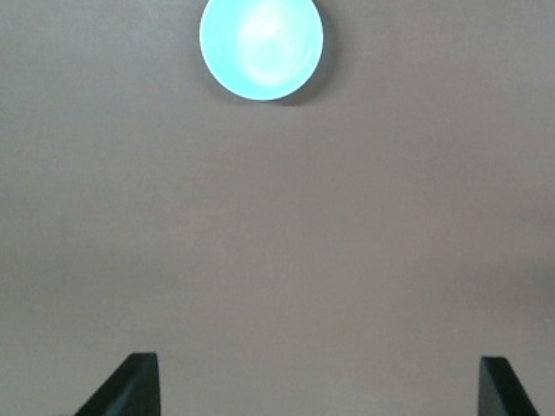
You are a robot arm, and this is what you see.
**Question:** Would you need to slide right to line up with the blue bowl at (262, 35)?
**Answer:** No

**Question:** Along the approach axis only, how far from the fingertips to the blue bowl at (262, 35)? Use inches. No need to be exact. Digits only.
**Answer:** 16

